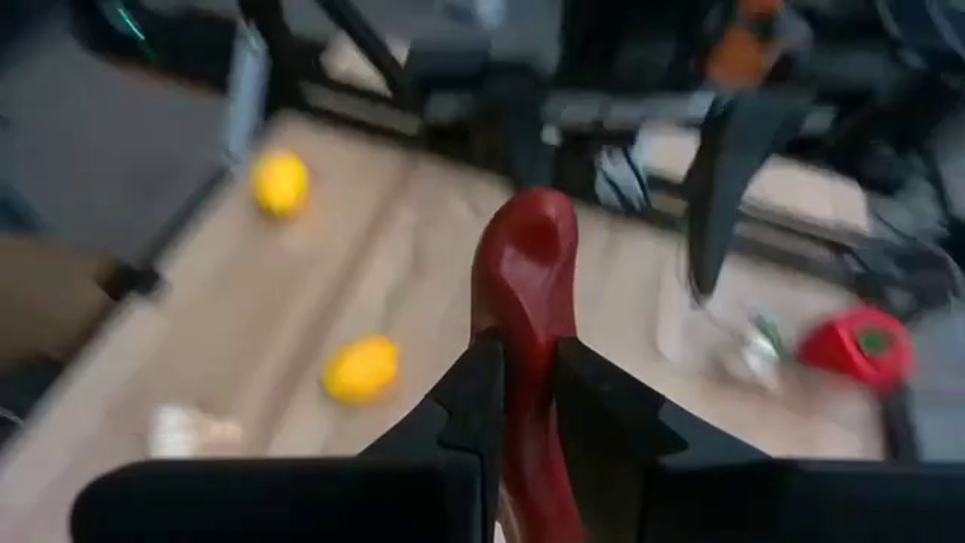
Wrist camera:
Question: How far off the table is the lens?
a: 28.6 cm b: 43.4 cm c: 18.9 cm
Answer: b

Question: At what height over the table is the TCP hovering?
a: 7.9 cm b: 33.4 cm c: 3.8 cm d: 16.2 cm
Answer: b

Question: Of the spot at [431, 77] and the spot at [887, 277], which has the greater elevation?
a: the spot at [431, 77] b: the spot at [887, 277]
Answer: a

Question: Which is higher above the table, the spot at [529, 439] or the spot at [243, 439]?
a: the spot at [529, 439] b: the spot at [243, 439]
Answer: a

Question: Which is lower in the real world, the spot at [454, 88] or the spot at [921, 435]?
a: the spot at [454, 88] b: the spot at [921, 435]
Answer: b

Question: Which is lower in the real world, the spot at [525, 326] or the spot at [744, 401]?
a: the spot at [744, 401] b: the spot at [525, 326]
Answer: a

